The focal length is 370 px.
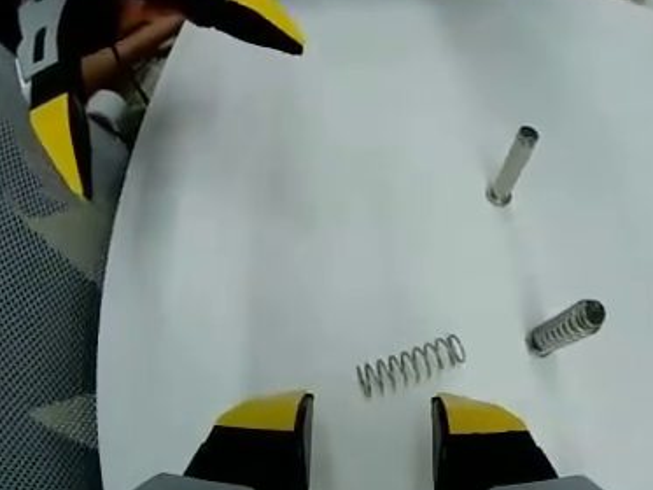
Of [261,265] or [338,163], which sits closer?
[261,265]

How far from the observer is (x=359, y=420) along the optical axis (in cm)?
16.5

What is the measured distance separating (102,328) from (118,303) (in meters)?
0.020

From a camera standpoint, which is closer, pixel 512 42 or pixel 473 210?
pixel 473 210

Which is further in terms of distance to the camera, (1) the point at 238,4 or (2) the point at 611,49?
(2) the point at 611,49

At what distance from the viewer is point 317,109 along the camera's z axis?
0.858 feet

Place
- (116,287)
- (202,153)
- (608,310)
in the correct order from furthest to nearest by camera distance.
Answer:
(202,153) > (116,287) > (608,310)

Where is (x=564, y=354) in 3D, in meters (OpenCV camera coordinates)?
(0.128, 0.061, 0.165)

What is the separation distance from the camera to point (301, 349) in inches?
7.27

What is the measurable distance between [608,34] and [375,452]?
51.1cm

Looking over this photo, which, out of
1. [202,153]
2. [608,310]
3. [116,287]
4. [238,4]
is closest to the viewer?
[238,4]

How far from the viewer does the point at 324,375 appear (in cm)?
17.7

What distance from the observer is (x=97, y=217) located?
0.779 ft

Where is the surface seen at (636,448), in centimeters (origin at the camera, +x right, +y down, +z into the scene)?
(17.2, 12.0, 13.0)

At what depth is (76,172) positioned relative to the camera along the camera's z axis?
0.387ft

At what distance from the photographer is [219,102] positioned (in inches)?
10.94

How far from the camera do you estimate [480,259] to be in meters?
0.196

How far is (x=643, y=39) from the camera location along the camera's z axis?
304 mm

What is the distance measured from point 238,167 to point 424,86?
155mm

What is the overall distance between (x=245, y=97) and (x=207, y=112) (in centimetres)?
3.3

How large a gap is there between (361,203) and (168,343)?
0.140 metres

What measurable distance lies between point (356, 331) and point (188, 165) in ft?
0.543

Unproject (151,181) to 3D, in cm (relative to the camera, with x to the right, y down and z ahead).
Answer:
(-12.9, -4.5, 24.7)
